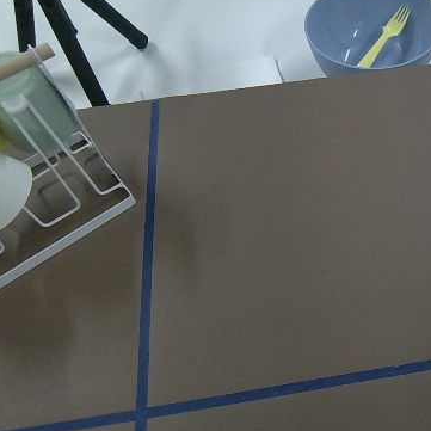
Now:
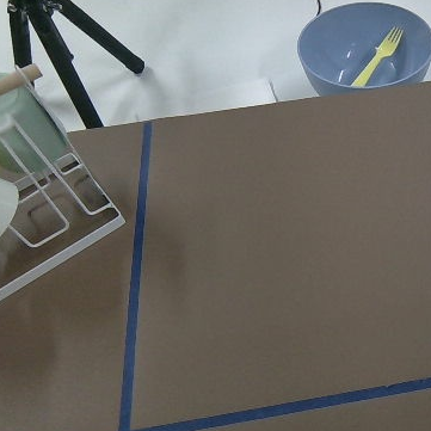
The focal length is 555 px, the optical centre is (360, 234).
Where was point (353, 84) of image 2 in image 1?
[360, 64]
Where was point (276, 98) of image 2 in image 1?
[282, 78]
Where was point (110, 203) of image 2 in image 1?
[120, 183]
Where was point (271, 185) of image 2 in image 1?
[281, 167]
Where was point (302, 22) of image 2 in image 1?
out of view
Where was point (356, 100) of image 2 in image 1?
[364, 82]
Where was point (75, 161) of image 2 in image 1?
[84, 140]
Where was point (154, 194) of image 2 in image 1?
[164, 174]
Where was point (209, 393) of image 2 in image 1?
[223, 372]
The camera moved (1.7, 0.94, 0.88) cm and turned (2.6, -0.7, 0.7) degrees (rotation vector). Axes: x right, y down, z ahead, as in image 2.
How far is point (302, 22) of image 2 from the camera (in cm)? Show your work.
In image 1: out of view, so can't triangulate
Depth by eye ≈ 98.7 cm
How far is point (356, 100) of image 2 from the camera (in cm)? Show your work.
In image 1: (364, 82)
Lens distortion: small
With the camera's turn undone = (364, 82) rotated by (-2.6, 0.7, -0.7) degrees = (369, 109)
Shift in x = 369 - 356 = 13 px
Pixels from centre = 369 - 360 = 9 px
Depth = (focal length × move right - pixels from centre × move ahead) / shift = (555 × 1.7 - 9 × 0.88) / 13 = (943.5 - 7.92) / 13 = 935.58 / 13 = 72.0 cm
